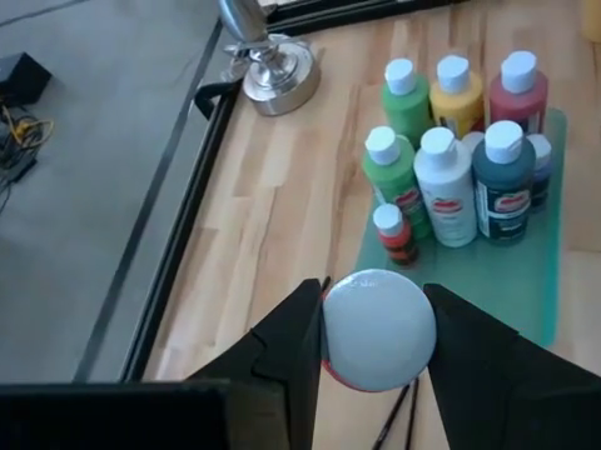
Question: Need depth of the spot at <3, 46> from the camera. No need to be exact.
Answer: 144 inches

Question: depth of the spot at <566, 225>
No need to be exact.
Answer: 16 inches

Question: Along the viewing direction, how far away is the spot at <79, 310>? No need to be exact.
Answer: 75 inches

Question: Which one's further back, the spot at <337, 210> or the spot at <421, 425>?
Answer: The spot at <337, 210>

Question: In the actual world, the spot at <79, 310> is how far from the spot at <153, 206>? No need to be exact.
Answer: 22 inches

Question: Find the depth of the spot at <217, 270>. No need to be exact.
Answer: 22 inches

